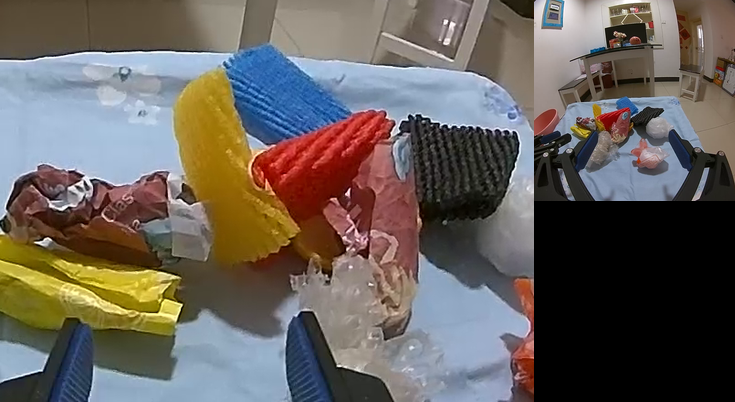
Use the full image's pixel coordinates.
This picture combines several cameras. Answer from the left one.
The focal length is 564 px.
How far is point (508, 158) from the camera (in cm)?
27.7
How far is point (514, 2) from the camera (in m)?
2.40
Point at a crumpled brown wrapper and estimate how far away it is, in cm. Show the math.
Position in the image: (95, 209)
Edge pixels: (5, 211), (206, 221)
Apparent size = sqrt((206 - 5)^2 + (221 - 211)^2) = 201 px
Actual size: about 8.2 cm
Distance = focal length * actual size / apparent size = 564 * 8.2 / 201 = 23.0 cm
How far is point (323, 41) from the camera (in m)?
1.69
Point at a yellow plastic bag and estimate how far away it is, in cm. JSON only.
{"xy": [58, 286], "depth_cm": 21.2}
